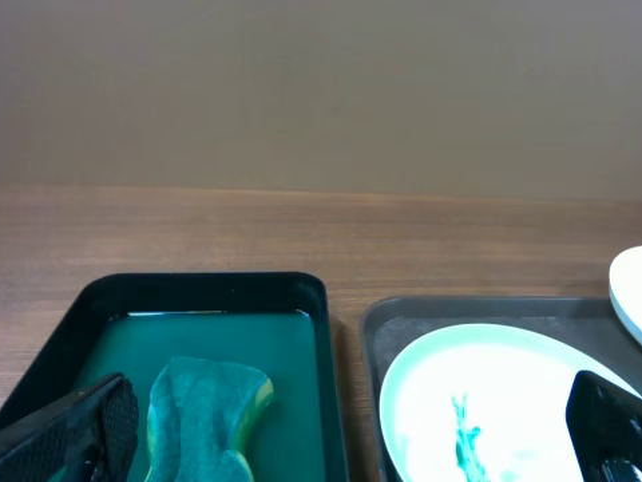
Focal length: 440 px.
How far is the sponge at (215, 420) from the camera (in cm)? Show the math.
True size ≈ 5.9 cm
Endpoints: (149, 419), (253, 421)
Apparent size = √((253 − 149)² + (421 − 419)²) = 104 px
Depth = focal length × true size / apparent size = 440 × 5.9 / 104 = 25.0 cm
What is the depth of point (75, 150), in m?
0.563
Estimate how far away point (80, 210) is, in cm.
52.5
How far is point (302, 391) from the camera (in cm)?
30.6
